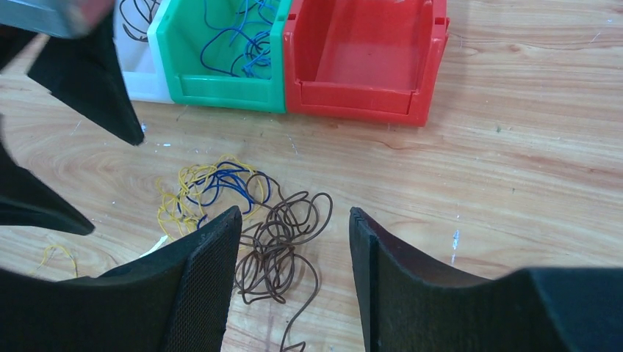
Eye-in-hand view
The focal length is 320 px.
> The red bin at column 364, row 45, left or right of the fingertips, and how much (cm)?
right by 6
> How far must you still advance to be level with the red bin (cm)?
23
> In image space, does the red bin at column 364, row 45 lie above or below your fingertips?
above
